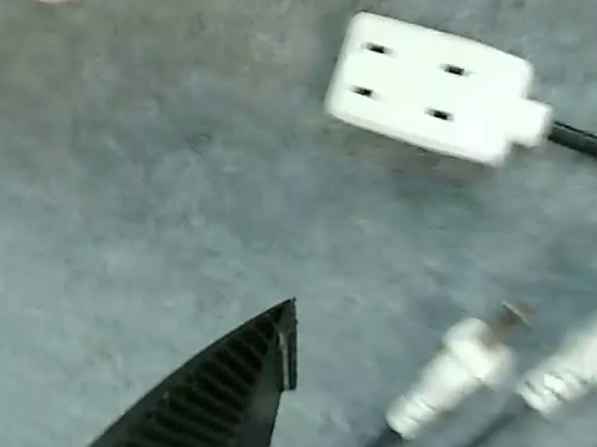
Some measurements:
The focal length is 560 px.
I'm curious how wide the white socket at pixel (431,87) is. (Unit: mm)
32 mm
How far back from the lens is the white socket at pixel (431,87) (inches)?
6.3 in
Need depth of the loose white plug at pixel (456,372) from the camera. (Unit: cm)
14.5 cm
